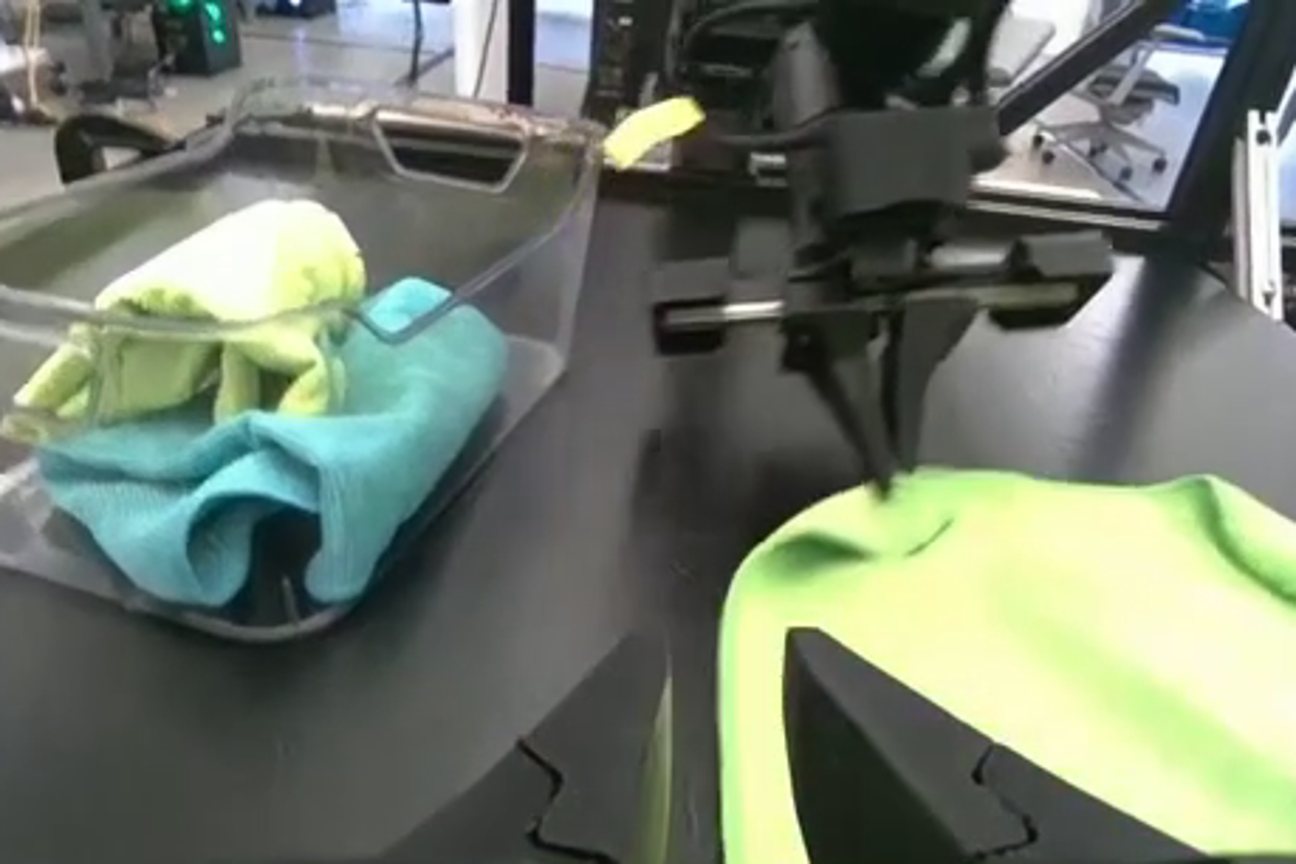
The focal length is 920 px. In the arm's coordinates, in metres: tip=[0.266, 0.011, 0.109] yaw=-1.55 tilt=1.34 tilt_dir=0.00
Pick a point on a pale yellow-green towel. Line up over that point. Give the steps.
Pale yellow-green towel: at (232, 283)
Spot straight below the gripper: below the picture
Gap right in the picture: about -0.150 m
Gap up in the picture: about 0.223 m
Picture right, in the arm's axes = (cos(yaw), sin(yaw)) = (cos(-1.55), sin(-1.55)) = (0.021, -1.000)
Picture up, in the arm's axes = (-sin(yaw), cos(yaw)) = (1.000, 0.021)
Move = gap right * picture right + gap up * picture up = -0.150 * (0.021, -1.000) + 0.223 * (1.000, 0.021) = (0.220, 0.155) m
New position = tip + move = (0.266, 0.011) + (0.220, 0.155) = (0.486, 0.166) m
Distance to move = sqrt(0.220^2 + 0.155^2) = 0.269 m
Lined up already (within 0.02 m)? 0.269 >= 0.02, so no
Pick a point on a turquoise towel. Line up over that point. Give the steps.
Turquoise towel: at (345, 424)
Spot straight below the gripper: below the picture
Gap right in the picture: about -0.103 m
Gap up in the picture: about 0.183 m
Picture right, in the arm's axes = (cos(yaw), sin(yaw)) = (cos(-1.55), sin(-1.55)) = (0.021, -1.000)
Picture up, in the arm's axes = (-sin(yaw), cos(yaw)) = (1.000, 0.021)
Move = gap right * picture right + gap up * picture up = -0.103 * (0.021, -1.000) + 0.183 * (1.000, 0.021) = (0.181, 0.107) m
New position = tip + move = (0.266, 0.011) + (0.181, 0.107) = (0.447, 0.118) m
Distance to move = sqrt(0.181^2 + 0.107^2) = 0.210 m
Lined up already (within 0.02 m)? 0.210 >= 0.02, so no
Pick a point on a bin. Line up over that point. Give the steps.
Bin: at (453, 196)
Spot straight below the gripper: below the picture
Gap right in the picture: about -0.101 m
Gap up in the picture: about 0.370 m
Picture right, in the arm's axes = (cos(yaw), sin(yaw)) = (cos(-1.55), sin(-1.55)) = (0.021, -1.000)
Picture up, in the arm's axes = (-sin(yaw), cos(yaw)) = (1.000, 0.021)
Move = gap right * picture right + gap up * picture up = -0.101 * (0.021, -1.000) + 0.370 * (1.000, 0.021) = (0.368, 0.109) m
New position = tip + move = (0.266, 0.011) + (0.368, 0.109) = (0.634, 0.120) m
Distance to move = sqrt(0.368^2 + 0.109^2) = 0.384 m
Lined up already (within 0.02 m)? 0.384 >= 0.02, so no
